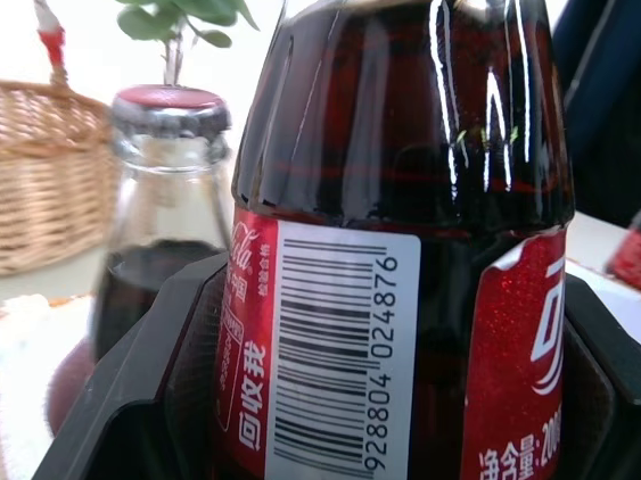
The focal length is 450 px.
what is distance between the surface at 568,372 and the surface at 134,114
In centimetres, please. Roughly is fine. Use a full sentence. A straight line from the surface at 568,372 to the surface at 134,114 would be 10 centimetres long.
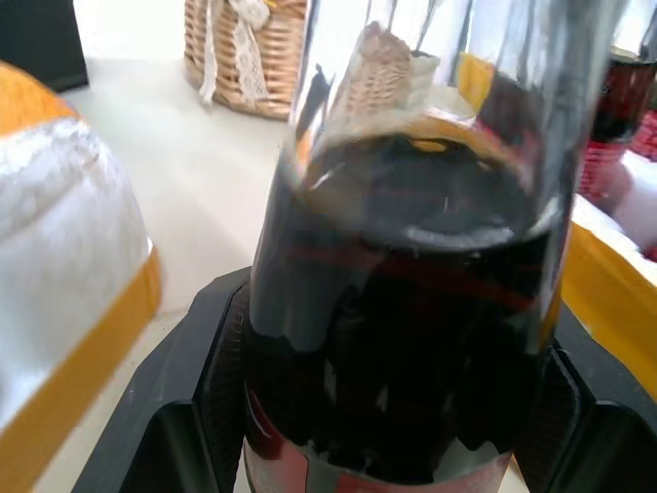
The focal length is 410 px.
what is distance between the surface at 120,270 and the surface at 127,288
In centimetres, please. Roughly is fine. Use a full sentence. A straight line from the surface at 120,270 to the surface at 127,288 would be 1 centimetre long.
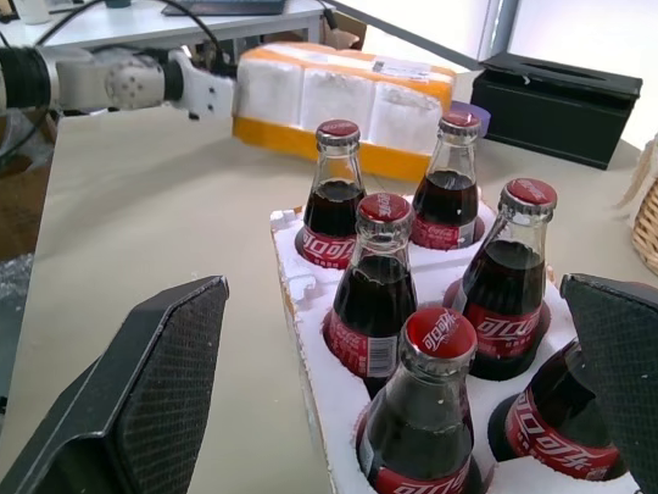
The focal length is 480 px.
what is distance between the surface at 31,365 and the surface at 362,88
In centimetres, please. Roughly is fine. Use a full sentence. A straight line from the surface at 31,365 to the surface at 362,88 would be 41 centimetres long.
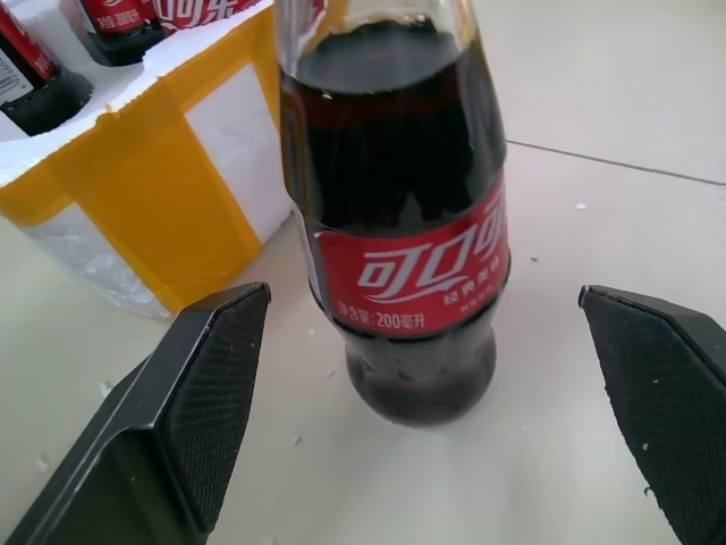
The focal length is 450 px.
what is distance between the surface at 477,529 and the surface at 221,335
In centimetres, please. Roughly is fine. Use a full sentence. A straight line from the surface at 477,529 to the surface at 221,335 would be 12 centimetres long.
